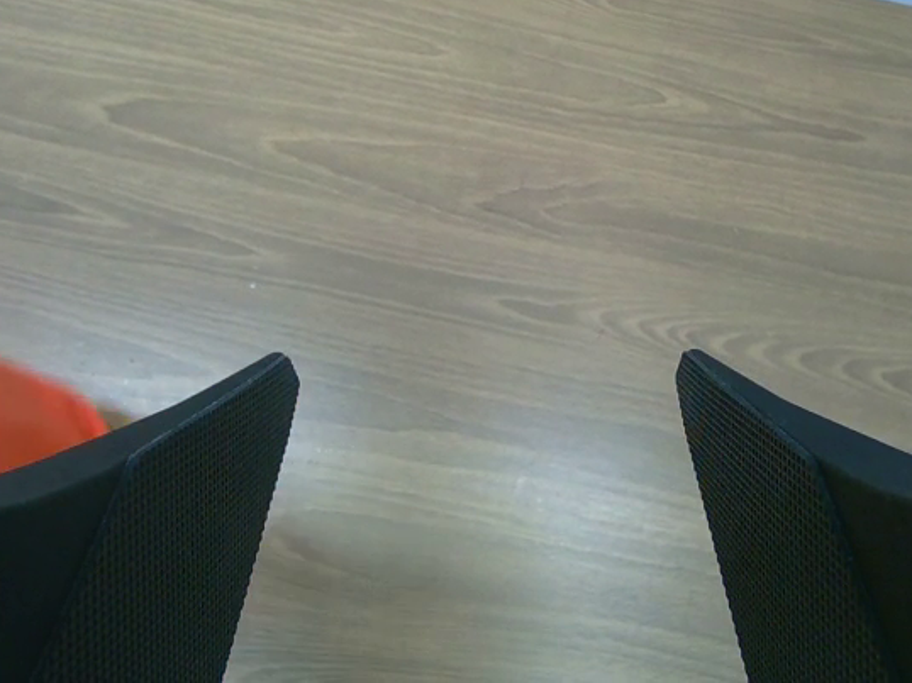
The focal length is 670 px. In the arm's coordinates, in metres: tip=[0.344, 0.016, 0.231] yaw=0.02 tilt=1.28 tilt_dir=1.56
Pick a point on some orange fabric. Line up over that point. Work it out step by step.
Orange fabric: at (19, 410)
Where the gripper would land: (460, 482)
Error right in the image ≈ -0.226 m
Error up in the image ≈ 0.034 m
Image right, in the arm's axes = (cos(yaw), sin(yaw)) = (cos(0.02), sin(0.02)) = (1.000, 0.020)
Image up, in the arm's axes = (-sin(yaw), cos(yaw)) = (-0.020, 1.000)
Move = error right × image right + error up × image up = -0.226 × (1.000, 0.020) + 0.034 × (-0.020, 1.000) = (-0.227, 0.029) m
Target = tip + move = (0.344, 0.016) + (-0.227, 0.029) = (0.117, 0.045) m
Distance to move = √((-0.227)² + 0.029²) = 0.229 m
Lined up already (within 0.02 m)? 0.229 ≥ 0.02, so no
